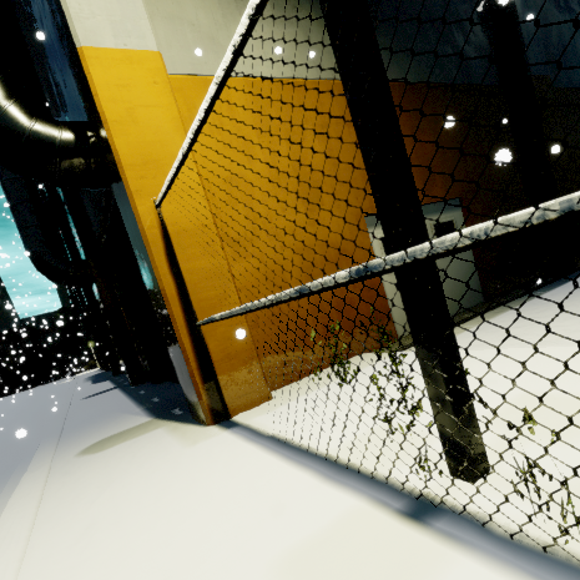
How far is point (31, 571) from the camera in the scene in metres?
2.88

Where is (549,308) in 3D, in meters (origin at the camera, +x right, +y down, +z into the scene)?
(4.64, 0.34, 6.66)

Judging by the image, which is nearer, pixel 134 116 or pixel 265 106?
pixel 134 116

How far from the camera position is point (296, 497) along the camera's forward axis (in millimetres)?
2656

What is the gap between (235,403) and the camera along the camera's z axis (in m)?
5.53

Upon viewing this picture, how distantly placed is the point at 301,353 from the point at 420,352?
448cm

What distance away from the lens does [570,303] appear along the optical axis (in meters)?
6.53

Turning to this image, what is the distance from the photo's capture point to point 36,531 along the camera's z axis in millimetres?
3629

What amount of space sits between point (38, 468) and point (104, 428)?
5.63 feet

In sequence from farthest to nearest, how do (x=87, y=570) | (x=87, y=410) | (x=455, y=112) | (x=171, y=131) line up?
(x=87, y=410) > (x=455, y=112) > (x=171, y=131) > (x=87, y=570)

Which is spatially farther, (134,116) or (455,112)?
(455,112)

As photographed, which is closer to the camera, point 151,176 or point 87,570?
point 87,570

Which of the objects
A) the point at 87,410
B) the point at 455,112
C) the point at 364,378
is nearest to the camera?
the point at 364,378

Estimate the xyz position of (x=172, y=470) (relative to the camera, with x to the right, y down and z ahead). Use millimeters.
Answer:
(-1185, 1869, 4064)

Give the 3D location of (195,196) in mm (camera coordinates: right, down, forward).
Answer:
(-1248, -1229, 5772)

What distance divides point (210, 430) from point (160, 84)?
461cm

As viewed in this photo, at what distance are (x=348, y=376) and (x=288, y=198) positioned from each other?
318cm

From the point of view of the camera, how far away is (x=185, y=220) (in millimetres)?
5661

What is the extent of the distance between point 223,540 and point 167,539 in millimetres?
526

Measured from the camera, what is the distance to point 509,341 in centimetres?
543

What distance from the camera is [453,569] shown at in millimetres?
1554

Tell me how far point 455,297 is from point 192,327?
5.97m

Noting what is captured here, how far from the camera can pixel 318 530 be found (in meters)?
2.20
